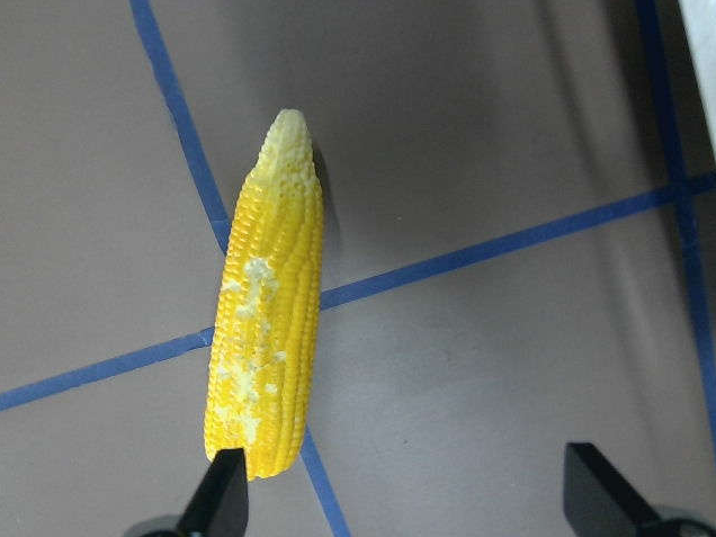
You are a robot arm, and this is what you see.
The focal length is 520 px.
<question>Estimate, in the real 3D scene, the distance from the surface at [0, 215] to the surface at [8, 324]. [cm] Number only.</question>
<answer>6.1</answer>
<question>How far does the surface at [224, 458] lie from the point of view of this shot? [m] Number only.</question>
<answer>0.137</answer>
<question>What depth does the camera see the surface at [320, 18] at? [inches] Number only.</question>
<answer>10.2</answer>
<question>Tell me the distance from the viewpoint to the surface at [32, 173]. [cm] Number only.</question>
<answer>27.1</answer>
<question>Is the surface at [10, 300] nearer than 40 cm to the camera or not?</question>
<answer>Yep</answer>
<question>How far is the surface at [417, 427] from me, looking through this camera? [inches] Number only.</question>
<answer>12.3</answer>
